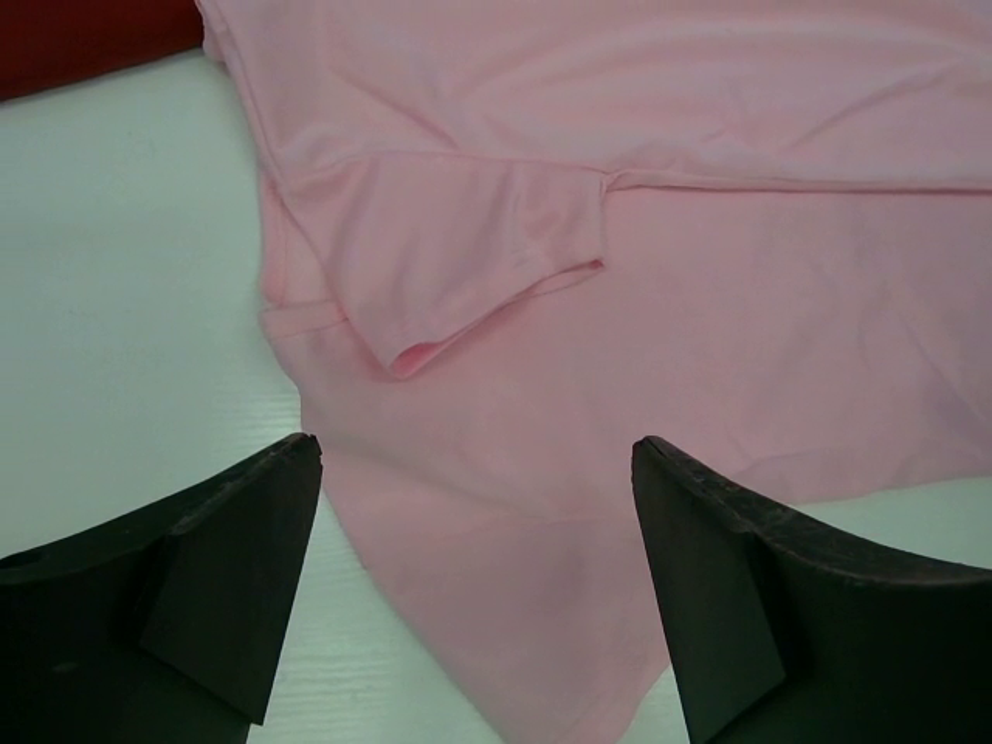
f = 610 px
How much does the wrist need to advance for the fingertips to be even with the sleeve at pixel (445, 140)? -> 235 mm forward.
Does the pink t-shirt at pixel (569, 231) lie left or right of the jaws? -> Right, that's it.
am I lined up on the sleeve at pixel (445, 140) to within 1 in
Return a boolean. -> false
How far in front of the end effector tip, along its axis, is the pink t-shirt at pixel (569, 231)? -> About 187 mm.
